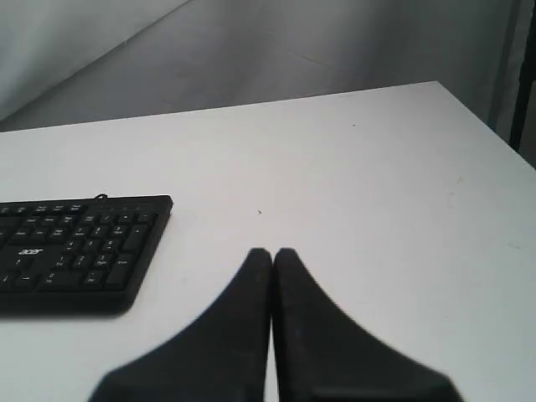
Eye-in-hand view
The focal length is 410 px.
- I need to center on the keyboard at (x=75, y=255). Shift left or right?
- To reach the keyboard, the hand has to go left.
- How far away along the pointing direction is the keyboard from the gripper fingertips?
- The axial distance from the jaws to the keyboard is 227 mm.
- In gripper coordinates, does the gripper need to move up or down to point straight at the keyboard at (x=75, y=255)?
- To aim directly at the keyboard at (x=75, y=255), the end effector must shift, in its own frame, down.
